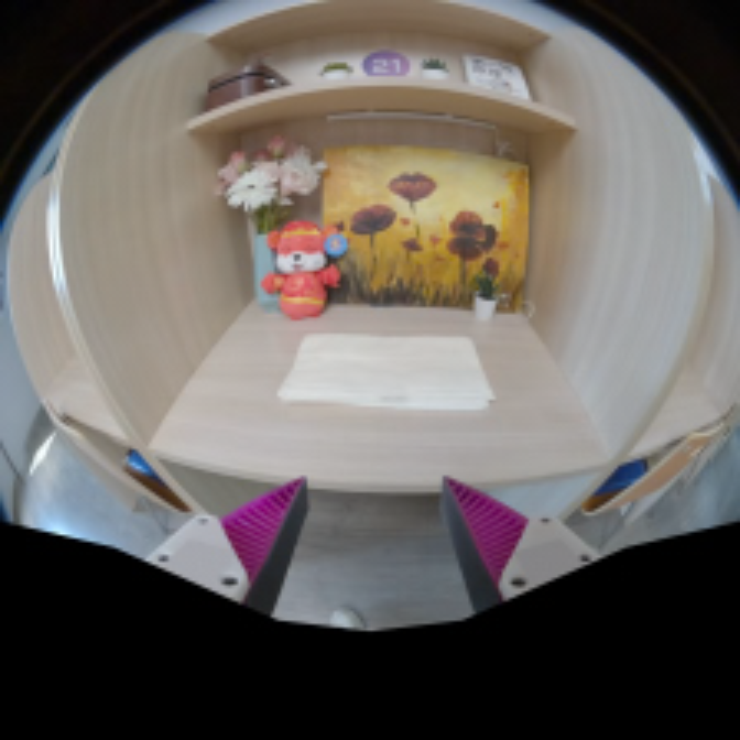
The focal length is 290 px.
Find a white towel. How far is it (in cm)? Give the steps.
Pixel: (431, 374)
Opposite edges: (293, 368), (484, 375)
Apparent size = √((484 - 293)² + (375 - 368)²) = 191 px
Physical size ≈ 33.6 cm
Depth = focal length · physical size / apparent size = 290 · 33.6 / 191 = 51.0 cm
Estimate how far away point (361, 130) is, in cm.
50.9
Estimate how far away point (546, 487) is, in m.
0.462
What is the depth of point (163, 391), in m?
0.413
